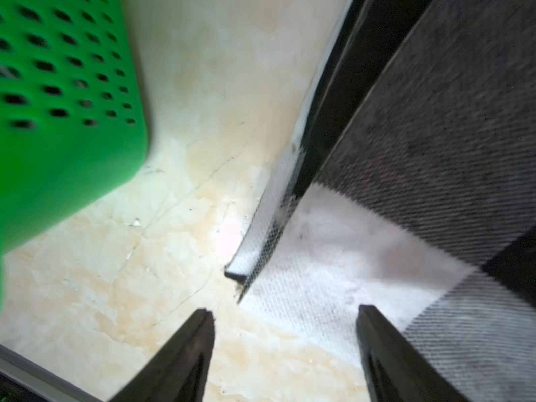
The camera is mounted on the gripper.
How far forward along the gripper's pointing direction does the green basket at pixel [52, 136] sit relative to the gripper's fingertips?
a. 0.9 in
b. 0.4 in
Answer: a
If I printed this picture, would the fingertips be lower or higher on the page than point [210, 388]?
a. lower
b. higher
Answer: b
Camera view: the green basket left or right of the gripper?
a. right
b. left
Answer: b
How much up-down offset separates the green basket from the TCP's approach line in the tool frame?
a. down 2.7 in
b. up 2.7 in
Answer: b
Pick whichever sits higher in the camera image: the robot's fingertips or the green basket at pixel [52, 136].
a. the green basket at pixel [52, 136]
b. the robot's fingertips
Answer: a
